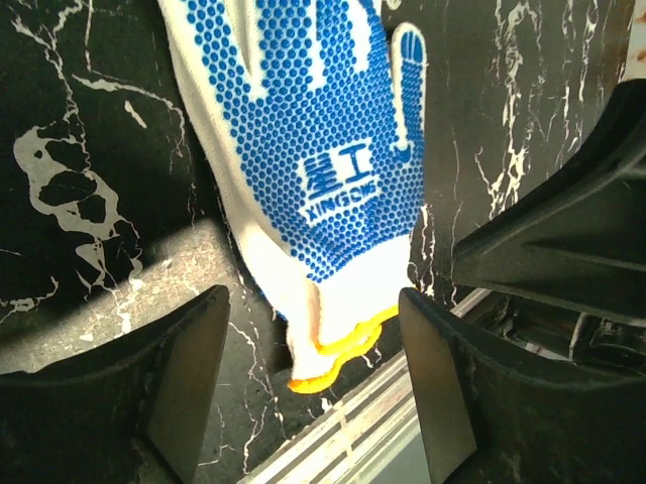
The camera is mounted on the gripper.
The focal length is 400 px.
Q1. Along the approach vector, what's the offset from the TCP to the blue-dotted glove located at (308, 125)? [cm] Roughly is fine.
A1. 7cm

